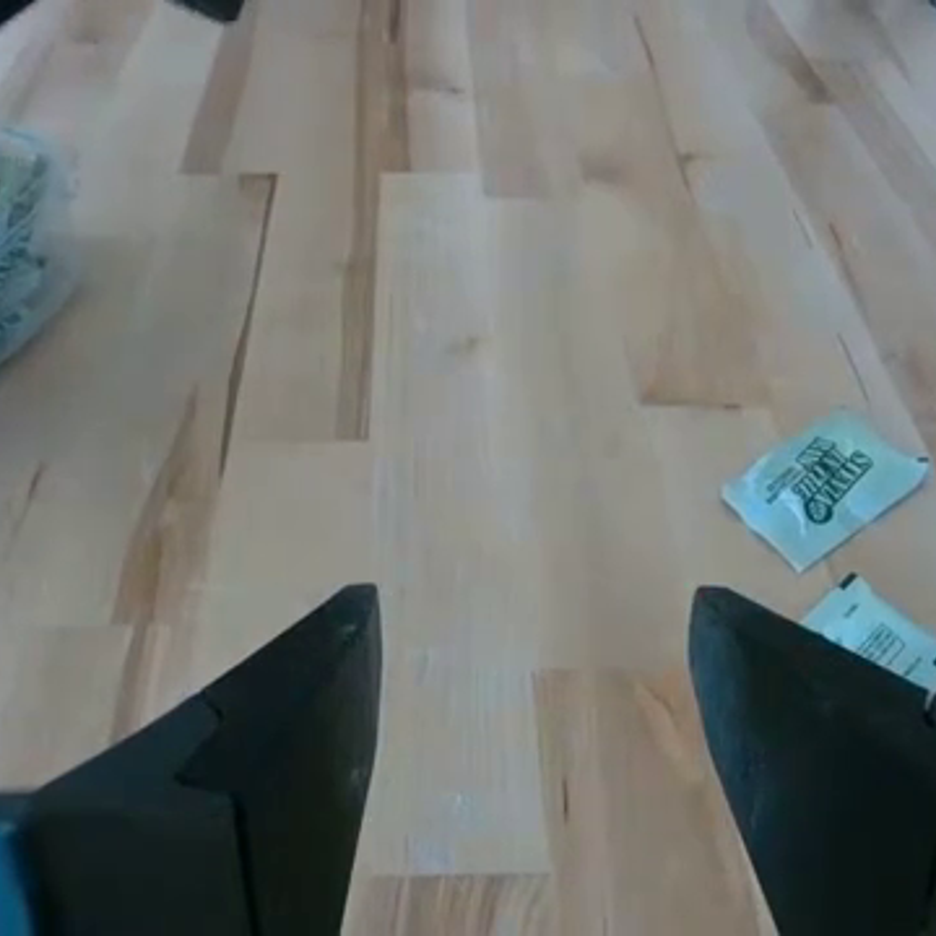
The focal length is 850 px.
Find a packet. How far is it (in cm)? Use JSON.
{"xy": [828, 482], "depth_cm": 25.4}
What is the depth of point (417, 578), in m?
0.23
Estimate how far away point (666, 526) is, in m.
0.24
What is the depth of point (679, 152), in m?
0.38
